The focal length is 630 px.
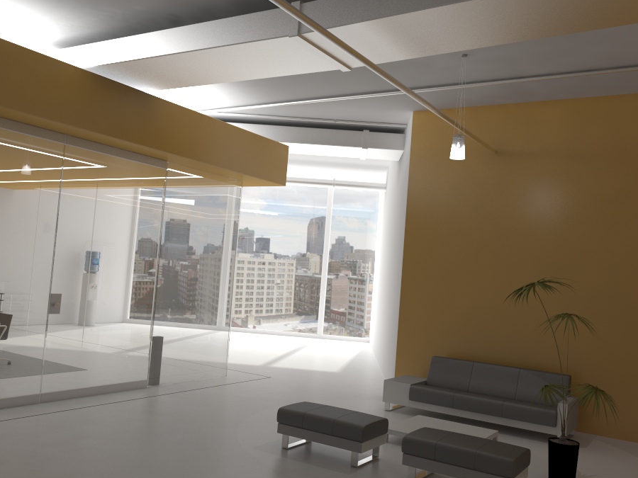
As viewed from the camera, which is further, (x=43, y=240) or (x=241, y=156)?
(x=241, y=156)

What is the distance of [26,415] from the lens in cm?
693

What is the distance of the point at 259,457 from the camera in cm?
603

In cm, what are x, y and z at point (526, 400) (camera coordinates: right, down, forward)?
(270, 210, 819)

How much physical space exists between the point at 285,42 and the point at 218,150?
3.54m

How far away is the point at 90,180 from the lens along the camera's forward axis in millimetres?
8057

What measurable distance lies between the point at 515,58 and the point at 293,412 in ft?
15.6

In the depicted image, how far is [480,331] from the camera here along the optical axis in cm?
911

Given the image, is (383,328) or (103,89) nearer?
(103,89)

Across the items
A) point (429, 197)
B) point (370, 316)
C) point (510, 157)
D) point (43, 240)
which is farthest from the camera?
point (370, 316)

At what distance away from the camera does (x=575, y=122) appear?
867cm

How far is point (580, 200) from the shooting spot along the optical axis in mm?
8545

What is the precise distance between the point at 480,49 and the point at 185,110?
13.2 ft

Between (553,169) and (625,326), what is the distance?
2.30 metres

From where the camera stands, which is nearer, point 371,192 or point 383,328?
point 383,328

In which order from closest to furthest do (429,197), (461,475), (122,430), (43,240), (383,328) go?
(461,475)
(122,430)
(43,240)
(429,197)
(383,328)

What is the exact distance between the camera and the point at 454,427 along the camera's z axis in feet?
24.0

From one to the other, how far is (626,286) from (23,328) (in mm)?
7503

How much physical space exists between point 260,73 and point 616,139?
481 centimetres

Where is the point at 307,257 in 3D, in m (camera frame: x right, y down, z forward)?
(-0.34, 0.53, 18.01)

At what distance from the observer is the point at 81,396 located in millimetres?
8033

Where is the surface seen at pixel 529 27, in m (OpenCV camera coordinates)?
(1.82, -1.82, 5.44)

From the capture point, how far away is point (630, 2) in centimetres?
488
